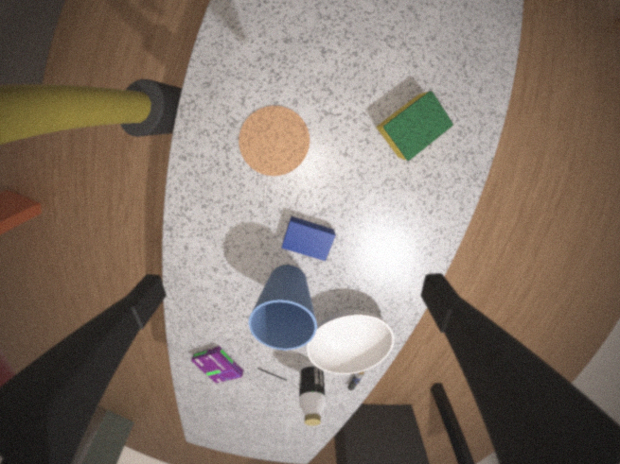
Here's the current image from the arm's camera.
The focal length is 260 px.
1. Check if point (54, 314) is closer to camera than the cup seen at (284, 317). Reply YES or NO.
NO
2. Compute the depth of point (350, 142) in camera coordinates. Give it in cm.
It's 34.6 cm away.
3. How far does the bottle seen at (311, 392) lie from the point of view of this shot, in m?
Depth: 0.426 m.
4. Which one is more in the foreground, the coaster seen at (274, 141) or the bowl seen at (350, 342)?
Closer: the coaster
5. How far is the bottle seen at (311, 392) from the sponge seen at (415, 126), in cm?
Around 47.4 cm.
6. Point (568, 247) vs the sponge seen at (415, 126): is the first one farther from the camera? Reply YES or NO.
YES
